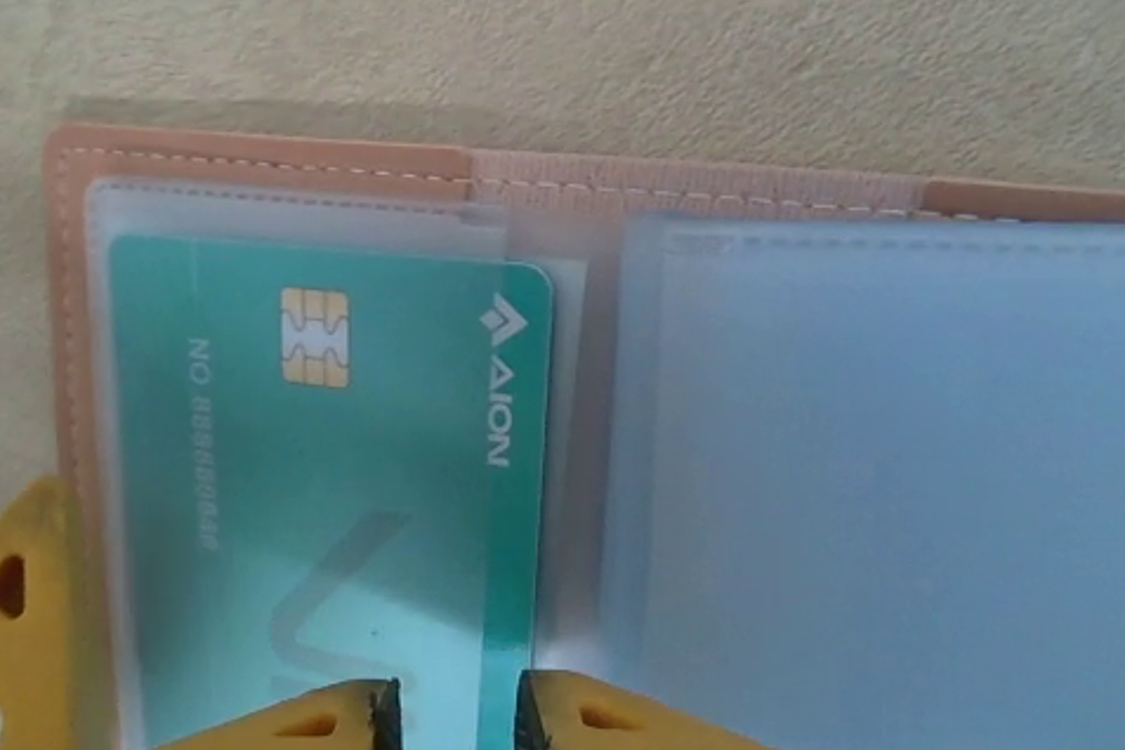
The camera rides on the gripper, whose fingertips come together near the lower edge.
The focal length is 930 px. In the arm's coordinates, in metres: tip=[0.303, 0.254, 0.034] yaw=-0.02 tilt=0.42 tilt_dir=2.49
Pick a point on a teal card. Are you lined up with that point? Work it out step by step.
Teal card: at (343, 529)
Spot straight below the gripper: (500, 654)
Error right in the image ≈ -0.019 m
Error up in the image ≈ 0.013 m
Image right, in the arm's axes = (cos(yaw), sin(yaw)) = (cos(-0.02), sin(-0.02)) = (1.000, -0.020)
Image up, in the arm's axes = (-sin(yaw), cos(yaw)) = (0.020, 1.000)
Move = error right * image right + error up * image up = -0.019 * (1.000, -0.020) + 0.013 * (0.020, 1.000) = (-0.019, 0.013) m
New position = tip + move = (0.303, 0.254) + (-0.019, 0.013) = (0.284, 0.267) m
Length of the move = sqrt((-0.019)^2 + 0.013^2) = 0.023 m
Lined up (within 0.02 m)? 0.023 >= 0.02, so no
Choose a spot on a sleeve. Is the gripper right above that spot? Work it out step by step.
Sleeve: at (909, 482)
Spot straight below the gripper: (500, 654)
Error right in the image ≈ 0.041 m
Error up in the image ≈ 0.025 m
Image right, in the arm's axes = (cos(yaw), sin(yaw)) = (cos(-0.02), sin(-0.02)) = (1.000, -0.020)
Image up, in the arm's axes = (-sin(yaw), cos(yaw)) = (0.020, 1.000)
Move = error right * image right + error up * image up = 0.041 * (1.000, -0.020) + 0.025 * (0.020, 1.000) = (0.042, 0.024) m
New position = tip + move = (0.303, 0.254) + (0.042, 0.024) = (0.345, 0.278) m
Length of the move = sqrt(0.042^2 + 0.024^2) = 0.048 m
Lined up (within 0.02 m)? 0.048 >= 0.02, so no
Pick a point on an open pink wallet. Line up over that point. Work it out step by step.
Open pink wallet: at (272, 163)
Spot straight below the gripper: (500, 654)
Error right in the image ≈ -0.032 m
Error up in the image ≈ 0.054 m
Image right, in the arm's axes = (cos(yaw), sin(yaw)) = (cos(-0.02), sin(-0.02)) = (1.000, -0.020)
Image up, in the arm's axes = (-sin(yaw), cos(yaw)) = (0.020, 1.000)
Move = error right * image right + error up * image up = -0.032 * (1.000, -0.020) + 0.054 * (0.020, 1.000) = (-0.031, 0.055) m
New position = tip + move = (0.303, 0.254) + (-0.031, 0.055) = (0.272, 0.309) m
Length of the move = sqrt((-0.031)^2 + 0.055^2) = 0.063 m
Lined up before moving (within 0.02 m)? 0.063 >= 0.02, so no
